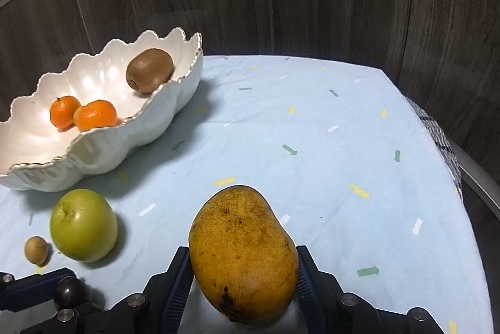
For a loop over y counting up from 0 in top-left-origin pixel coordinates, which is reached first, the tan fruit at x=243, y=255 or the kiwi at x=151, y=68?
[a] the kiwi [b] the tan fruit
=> a
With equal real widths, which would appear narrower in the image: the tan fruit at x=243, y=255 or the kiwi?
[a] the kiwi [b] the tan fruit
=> a
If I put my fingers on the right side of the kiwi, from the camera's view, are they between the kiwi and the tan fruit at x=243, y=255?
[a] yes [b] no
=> a
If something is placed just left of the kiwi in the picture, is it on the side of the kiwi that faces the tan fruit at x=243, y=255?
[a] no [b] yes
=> a
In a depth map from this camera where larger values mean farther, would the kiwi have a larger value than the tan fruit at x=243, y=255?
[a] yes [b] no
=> a
